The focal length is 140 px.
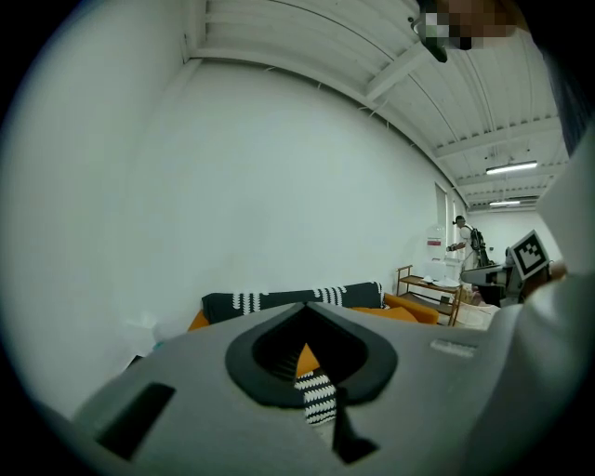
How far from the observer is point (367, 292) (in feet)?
3.913

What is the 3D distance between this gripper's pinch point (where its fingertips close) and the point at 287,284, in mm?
951

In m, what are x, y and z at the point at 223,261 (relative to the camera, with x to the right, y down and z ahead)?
(-0.509, 0.182, 0.849)

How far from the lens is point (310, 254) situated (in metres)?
1.064

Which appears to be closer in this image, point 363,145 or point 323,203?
point 323,203

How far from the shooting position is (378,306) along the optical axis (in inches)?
46.45

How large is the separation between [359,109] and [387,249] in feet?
5.619

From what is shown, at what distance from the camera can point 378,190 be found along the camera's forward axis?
1.343 m

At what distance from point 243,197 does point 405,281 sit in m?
1.749

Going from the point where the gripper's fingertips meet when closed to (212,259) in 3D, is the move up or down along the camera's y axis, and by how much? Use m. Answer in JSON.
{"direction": "down", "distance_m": 0.115}

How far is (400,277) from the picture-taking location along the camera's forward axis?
140.9cm

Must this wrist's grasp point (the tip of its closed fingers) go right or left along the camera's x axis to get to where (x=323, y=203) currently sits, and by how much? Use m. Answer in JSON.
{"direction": "right", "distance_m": 0.175}

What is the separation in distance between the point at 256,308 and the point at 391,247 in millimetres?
1485

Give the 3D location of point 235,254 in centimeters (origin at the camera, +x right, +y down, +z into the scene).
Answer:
(-43.2, 13.3, 87.7)

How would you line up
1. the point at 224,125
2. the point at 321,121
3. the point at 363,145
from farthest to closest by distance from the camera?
the point at 363,145
the point at 321,121
the point at 224,125

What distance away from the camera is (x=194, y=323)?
0.604 m

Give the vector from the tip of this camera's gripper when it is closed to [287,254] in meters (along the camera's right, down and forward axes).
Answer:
(-0.100, 0.092, 0.893)

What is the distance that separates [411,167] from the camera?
162.7 centimetres

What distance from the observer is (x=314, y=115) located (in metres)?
1.080

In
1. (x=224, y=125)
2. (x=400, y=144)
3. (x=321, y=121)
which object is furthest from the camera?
(x=400, y=144)

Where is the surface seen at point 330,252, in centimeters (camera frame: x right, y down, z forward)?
(24.7, 14.9, 112.8)

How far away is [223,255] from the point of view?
849 millimetres

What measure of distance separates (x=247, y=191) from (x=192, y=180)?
0.387m

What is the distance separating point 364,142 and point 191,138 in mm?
1623

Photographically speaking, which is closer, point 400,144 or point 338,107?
point 338,107

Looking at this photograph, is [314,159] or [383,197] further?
[383,197]

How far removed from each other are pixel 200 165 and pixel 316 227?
96.2 centimetres
